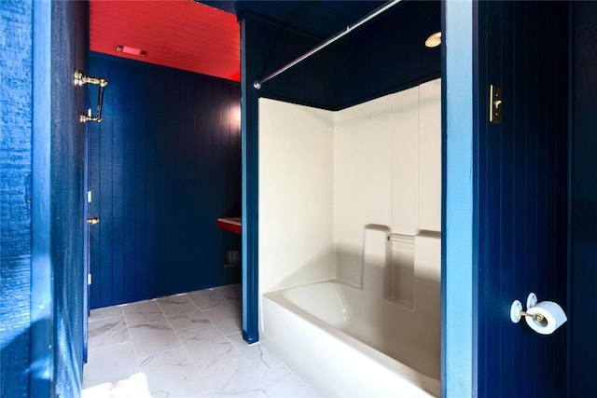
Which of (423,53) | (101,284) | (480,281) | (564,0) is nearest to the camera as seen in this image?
(480,281)

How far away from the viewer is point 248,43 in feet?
7.30

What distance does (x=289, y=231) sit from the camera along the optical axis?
240 cm

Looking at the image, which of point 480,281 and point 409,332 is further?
point 409,332

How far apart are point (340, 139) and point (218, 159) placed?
5.49 ft

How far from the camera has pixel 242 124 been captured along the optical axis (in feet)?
7.41

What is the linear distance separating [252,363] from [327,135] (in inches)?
75.0

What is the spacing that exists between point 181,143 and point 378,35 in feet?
7.62

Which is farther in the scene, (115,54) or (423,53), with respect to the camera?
(115,54)

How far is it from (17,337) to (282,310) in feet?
5.44

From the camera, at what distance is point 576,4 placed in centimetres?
141

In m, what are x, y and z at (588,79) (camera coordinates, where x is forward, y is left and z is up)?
(1.37, -1.37, 0.56)

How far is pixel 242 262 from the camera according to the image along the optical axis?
2.32 metres

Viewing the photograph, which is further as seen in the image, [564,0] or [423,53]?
[423,53]

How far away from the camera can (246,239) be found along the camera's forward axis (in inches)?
88.6

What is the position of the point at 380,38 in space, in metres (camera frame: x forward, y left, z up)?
(2.29, -0.64, 1.26)

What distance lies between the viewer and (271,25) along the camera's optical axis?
2305mm

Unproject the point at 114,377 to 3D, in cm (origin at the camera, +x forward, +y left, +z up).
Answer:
(183, 116, -113)

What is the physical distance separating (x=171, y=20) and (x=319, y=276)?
2.45m

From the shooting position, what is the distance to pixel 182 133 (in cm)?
333

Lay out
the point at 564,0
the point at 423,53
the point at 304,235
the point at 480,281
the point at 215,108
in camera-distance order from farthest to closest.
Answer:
the point at 215,108, the point at 304,235, the point at 423,53, the point at 564,0, the point at 480,281

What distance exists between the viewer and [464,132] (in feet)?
3.14

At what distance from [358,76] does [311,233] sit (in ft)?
4.59
